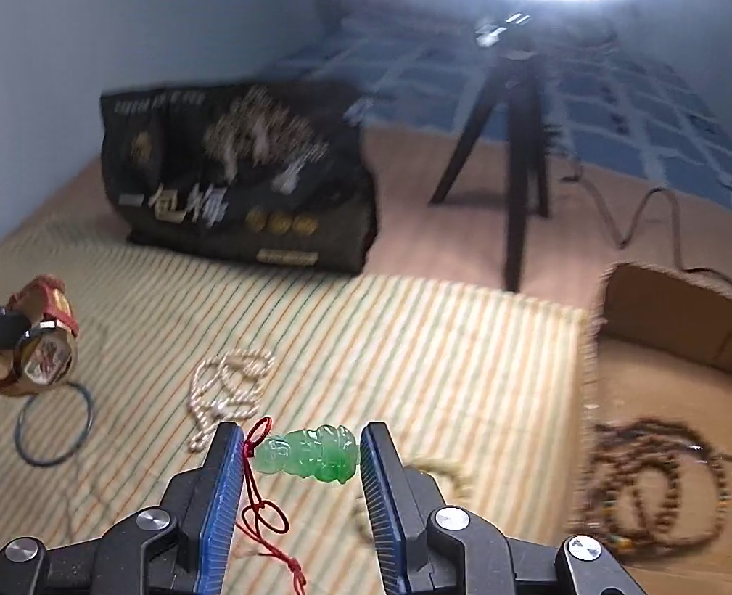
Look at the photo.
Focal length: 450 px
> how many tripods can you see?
there's one tripod.
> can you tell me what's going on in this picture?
a gripper is holding a carved green pendant with a red cord above a striped cloth, with a pearl-like necklace, a blue ring, a black bag, a tripod and a cardboard box of beads around it.
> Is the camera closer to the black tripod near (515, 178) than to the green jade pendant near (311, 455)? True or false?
False
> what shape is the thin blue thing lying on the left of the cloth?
it's a round ring.
